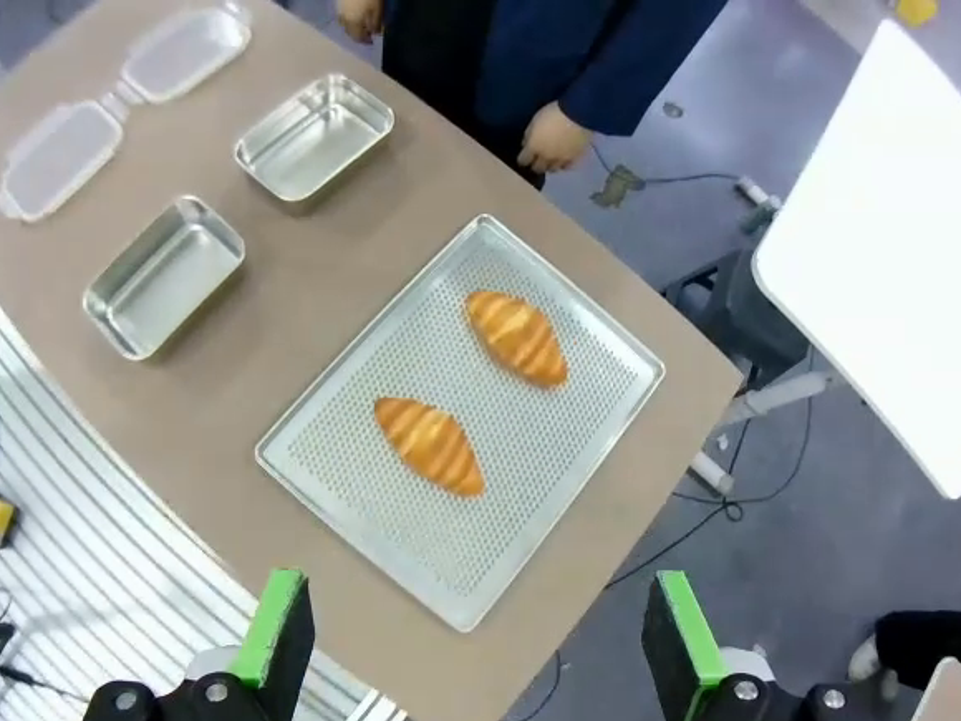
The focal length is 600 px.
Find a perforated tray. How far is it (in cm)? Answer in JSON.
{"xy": [448, 547], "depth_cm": 64.4}
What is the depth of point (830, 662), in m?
1.663
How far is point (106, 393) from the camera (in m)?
0.602
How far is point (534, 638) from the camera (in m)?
0.644
